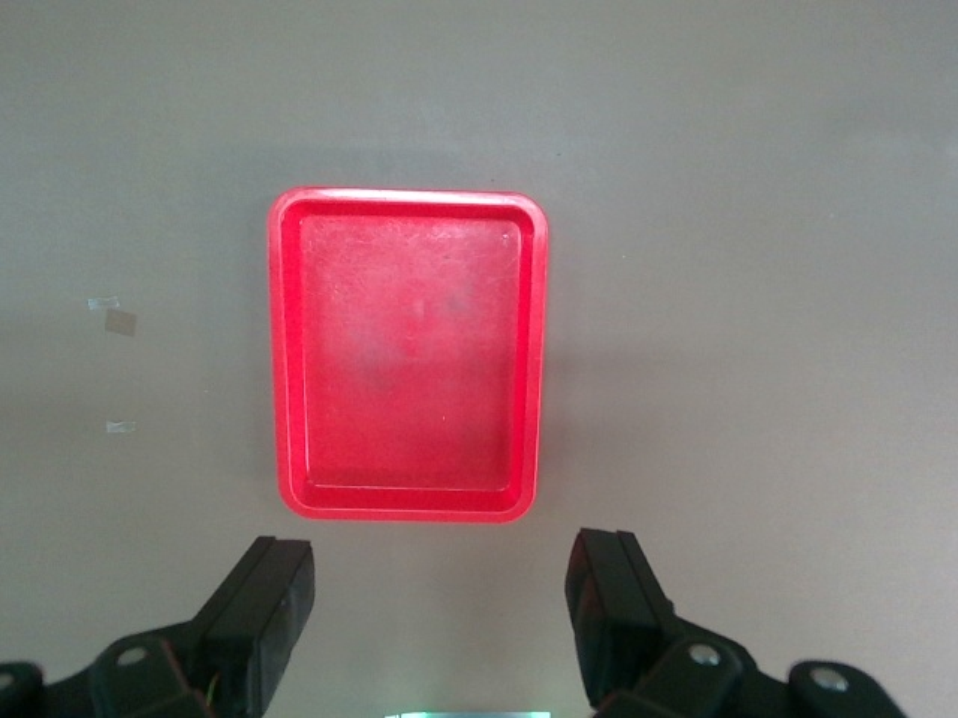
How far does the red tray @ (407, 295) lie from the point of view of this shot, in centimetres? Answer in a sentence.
The camera sees the red tray @ (407, 295) at a depth of 58.5 centimetres.
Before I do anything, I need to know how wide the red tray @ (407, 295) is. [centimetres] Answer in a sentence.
The breadth of the red tray @ (407, 295) is about 26.4 centimetres.
